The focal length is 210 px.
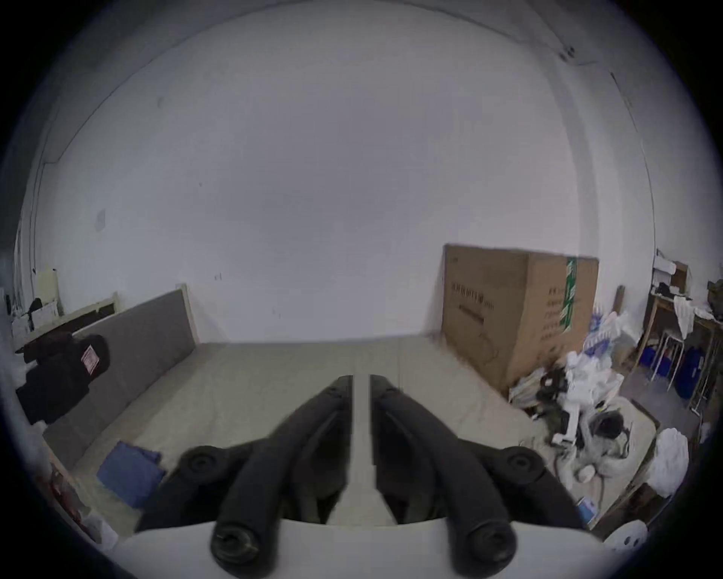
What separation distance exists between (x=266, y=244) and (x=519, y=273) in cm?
110.0

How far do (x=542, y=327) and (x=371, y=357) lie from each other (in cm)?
72.1

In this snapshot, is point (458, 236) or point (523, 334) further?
point (458, 236)

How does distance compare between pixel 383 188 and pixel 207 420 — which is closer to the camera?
pixel 207 420

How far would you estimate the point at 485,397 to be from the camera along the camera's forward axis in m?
0.607

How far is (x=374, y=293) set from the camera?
1110 millimetres

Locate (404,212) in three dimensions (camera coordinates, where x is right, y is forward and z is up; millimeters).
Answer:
(219, 1022, 393)

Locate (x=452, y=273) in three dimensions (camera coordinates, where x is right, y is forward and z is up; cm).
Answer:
(46.9, 103.1, 8.2)

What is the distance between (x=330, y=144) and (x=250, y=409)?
1.205 m

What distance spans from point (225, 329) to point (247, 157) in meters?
0.982

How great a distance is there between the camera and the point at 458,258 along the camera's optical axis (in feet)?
3.133

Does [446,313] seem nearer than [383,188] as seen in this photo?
No

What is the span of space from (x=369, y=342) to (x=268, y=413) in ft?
2.078

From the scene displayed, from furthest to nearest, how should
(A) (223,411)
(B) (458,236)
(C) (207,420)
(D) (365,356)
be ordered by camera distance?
(B) (458,236) → (D) (365,356) → (A) (223,411) → (C) (207,420)

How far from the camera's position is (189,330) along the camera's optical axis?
1000mm

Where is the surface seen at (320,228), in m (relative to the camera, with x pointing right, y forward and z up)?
(-0.200, 1.014, 0.300)

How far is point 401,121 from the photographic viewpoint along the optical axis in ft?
2.946

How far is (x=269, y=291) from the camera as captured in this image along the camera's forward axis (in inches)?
41.97

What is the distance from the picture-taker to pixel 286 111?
2.765 ft

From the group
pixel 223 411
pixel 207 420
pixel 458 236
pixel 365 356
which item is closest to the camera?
pixel 207 420

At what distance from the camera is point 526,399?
0.506 metres

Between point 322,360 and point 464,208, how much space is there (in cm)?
107.6

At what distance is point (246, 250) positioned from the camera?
1007mm
